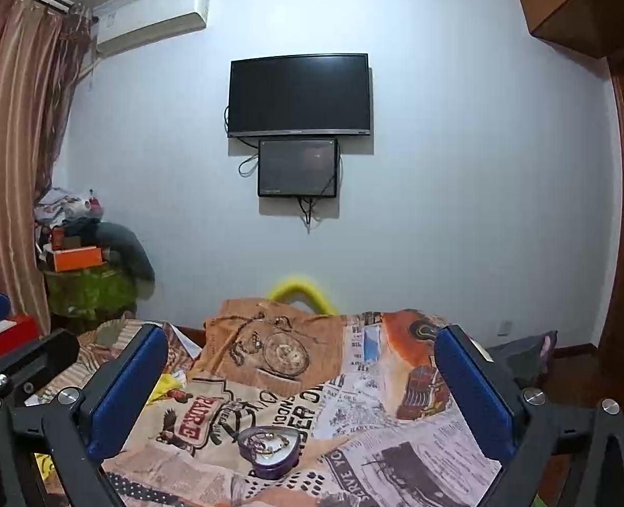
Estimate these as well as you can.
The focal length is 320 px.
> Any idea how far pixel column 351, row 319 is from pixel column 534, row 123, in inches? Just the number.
58.8
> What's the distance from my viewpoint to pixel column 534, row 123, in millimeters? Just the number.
1354
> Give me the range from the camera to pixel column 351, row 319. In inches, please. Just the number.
41.7
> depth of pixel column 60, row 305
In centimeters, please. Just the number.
138.8
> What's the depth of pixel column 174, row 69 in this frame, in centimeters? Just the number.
154.1
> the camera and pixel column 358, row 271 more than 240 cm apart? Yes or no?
No.
